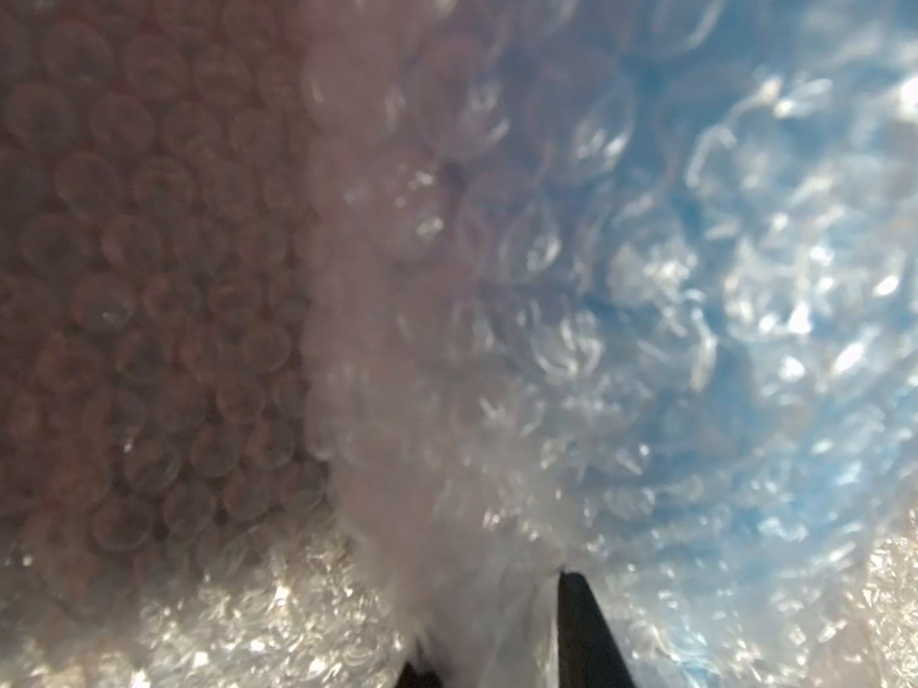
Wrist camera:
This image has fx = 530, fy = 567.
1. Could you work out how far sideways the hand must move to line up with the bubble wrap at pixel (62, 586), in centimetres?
8.1 centimeters left.
